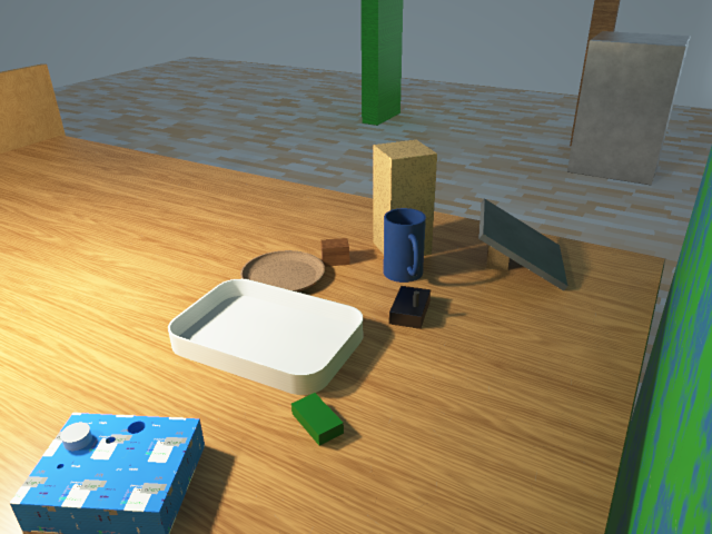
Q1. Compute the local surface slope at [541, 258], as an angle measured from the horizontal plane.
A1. around 30 degrees

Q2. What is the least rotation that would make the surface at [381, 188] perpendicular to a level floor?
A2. around 0 degrees

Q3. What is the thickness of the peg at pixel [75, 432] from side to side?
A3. around 1.1 inches

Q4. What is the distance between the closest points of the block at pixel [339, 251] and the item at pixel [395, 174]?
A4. around 2.5 inches

